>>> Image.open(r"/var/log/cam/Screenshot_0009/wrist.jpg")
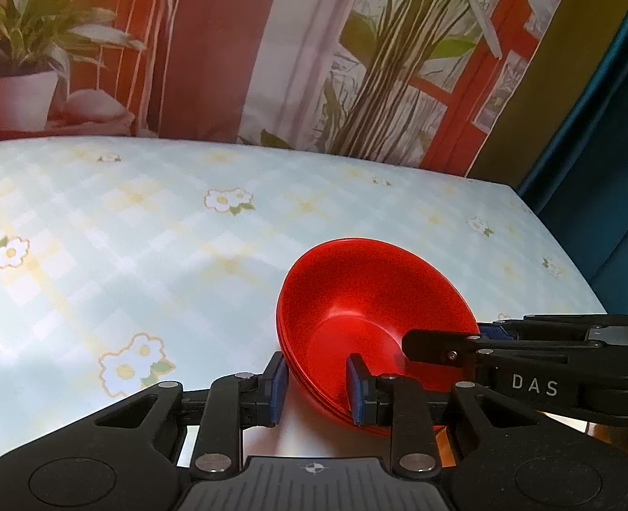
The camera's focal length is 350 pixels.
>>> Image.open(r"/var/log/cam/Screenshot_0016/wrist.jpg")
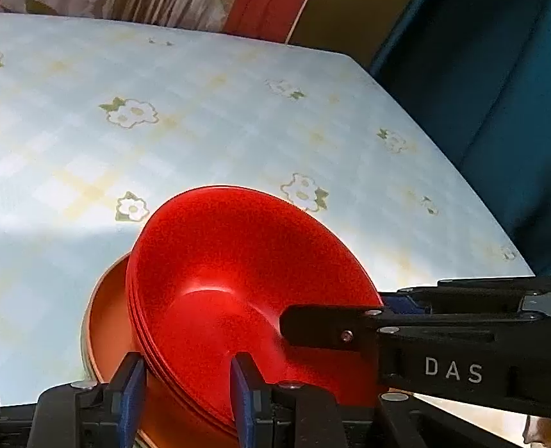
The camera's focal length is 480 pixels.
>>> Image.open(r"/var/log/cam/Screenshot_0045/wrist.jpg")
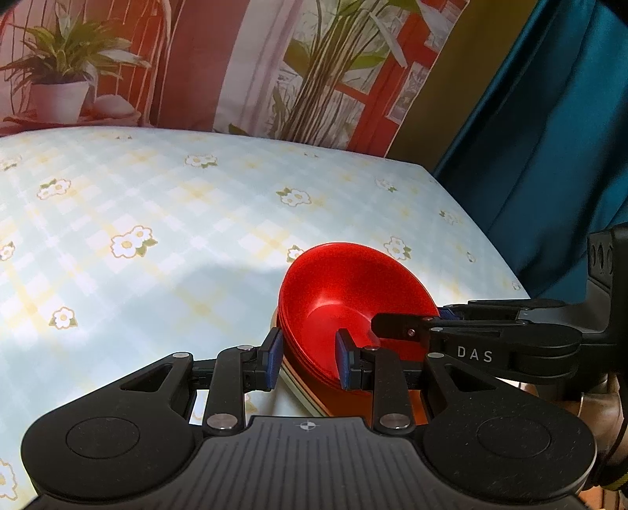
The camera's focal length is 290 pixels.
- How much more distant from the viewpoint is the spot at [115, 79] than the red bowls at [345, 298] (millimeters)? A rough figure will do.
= 132
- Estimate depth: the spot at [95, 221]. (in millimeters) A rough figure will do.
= 240
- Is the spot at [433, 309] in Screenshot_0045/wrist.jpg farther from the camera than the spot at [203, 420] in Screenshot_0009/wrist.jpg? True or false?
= true
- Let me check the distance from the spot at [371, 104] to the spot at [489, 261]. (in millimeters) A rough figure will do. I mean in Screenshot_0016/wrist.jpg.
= 252
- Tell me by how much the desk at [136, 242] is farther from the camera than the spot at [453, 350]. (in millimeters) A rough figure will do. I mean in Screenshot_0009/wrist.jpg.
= 75
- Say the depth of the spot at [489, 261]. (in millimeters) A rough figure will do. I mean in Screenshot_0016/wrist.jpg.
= 474
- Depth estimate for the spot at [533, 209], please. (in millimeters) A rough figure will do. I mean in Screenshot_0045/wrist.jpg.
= 432
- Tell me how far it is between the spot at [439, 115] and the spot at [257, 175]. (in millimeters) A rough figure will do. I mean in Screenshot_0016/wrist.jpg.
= 380
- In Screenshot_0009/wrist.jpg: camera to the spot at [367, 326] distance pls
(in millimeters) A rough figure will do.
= 224
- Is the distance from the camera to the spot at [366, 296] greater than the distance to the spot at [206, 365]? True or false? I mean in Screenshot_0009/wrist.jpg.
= true
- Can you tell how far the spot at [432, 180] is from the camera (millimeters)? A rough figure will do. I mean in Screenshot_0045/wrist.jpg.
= 636
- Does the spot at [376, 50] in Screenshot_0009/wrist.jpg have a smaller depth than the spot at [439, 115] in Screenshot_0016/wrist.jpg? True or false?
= true
